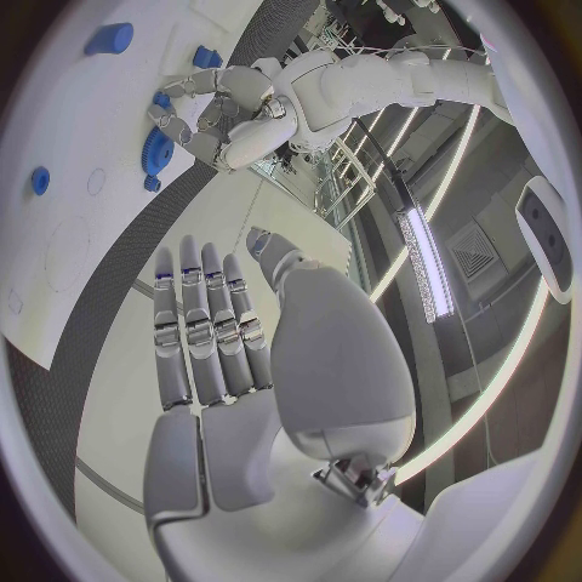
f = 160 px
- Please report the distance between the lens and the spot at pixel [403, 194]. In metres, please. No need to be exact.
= 0.56
